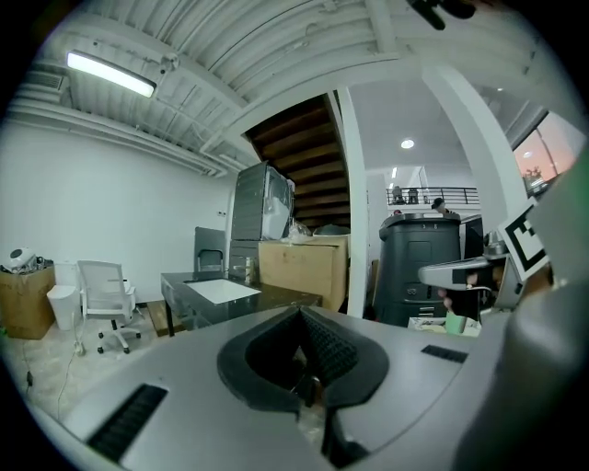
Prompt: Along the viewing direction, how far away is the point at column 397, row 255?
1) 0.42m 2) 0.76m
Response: 2

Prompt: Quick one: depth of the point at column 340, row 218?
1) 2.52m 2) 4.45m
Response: 1

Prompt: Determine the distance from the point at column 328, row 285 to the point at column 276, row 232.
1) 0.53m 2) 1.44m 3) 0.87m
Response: 3

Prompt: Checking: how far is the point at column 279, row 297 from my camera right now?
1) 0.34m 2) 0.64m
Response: 2

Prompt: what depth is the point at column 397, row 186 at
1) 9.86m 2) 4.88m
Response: 2

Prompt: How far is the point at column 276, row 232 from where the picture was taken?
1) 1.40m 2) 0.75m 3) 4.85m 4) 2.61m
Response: 1

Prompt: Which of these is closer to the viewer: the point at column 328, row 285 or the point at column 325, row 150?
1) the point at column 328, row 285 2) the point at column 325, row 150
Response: 1

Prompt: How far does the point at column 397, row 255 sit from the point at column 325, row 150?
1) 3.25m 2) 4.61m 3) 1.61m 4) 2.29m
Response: 3

